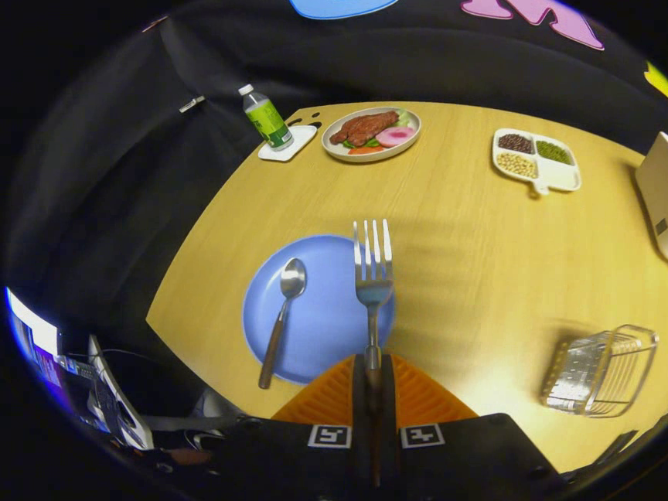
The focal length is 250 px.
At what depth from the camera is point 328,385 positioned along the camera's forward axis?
10.3 cm

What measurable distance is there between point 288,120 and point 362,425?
34.01 inches

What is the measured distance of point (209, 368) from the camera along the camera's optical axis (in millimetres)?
332

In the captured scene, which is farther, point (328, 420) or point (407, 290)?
point (407, 290)

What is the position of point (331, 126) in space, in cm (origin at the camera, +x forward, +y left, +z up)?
(52.0, 1.7, 32.6)

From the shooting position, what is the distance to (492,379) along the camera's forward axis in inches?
7.65

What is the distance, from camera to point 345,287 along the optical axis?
12.24 inches

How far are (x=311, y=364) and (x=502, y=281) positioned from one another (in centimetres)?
25.3

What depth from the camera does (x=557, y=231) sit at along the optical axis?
0.24 m

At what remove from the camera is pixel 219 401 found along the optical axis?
3.499 feet

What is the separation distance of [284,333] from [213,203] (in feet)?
1.37

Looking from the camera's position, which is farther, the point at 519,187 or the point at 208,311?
the point at 208,311

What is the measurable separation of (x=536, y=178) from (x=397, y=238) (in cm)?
24.8

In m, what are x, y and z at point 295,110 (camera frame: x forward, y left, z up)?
(0.797, 0.163, 0.585)

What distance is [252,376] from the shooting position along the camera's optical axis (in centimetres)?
30.0

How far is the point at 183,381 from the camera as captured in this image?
0.98 metres

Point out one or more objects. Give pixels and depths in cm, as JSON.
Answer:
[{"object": "blue plate", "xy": [319, 318], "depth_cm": 30.3}]
